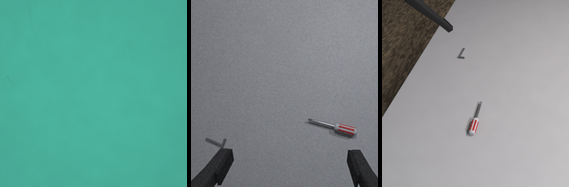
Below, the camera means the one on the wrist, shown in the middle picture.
Straight-line distance, gripper fingertips to the screwdriver in centimeters? Roughly is fine. Tell me briefly.
Distance is 29 centimeters.
Looking at the image, how far left or right of the fingertips is the hex key in centimeters? Roughly is fine. Tell me briefly.
For the hex key: 22 centimeters left.
How far ahead of your fingertips is the hex key, counting only the way the gripper faces in centimeters? Roughly is fine. Tell me briefly.
Roughly 30 centimeters ahead of the tips.
